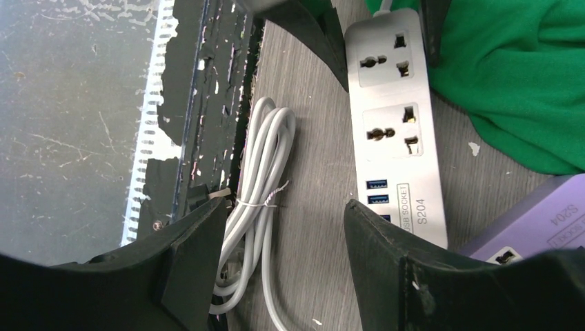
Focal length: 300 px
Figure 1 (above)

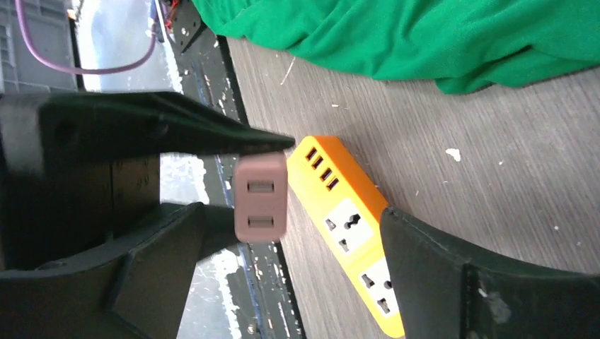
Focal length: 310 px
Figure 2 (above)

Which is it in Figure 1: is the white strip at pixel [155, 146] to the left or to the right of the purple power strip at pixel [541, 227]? left
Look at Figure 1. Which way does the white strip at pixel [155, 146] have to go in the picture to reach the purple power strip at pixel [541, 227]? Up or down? down
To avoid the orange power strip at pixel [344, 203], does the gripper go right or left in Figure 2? left
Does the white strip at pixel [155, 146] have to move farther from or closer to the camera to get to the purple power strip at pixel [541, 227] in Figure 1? closer
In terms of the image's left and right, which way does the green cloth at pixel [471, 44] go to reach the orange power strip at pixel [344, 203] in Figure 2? left
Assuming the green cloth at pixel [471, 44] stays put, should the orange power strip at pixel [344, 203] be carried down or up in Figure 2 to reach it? up
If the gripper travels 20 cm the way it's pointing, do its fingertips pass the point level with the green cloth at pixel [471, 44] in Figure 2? yes
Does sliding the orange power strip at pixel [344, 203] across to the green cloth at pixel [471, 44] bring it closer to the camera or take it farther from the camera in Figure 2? closer
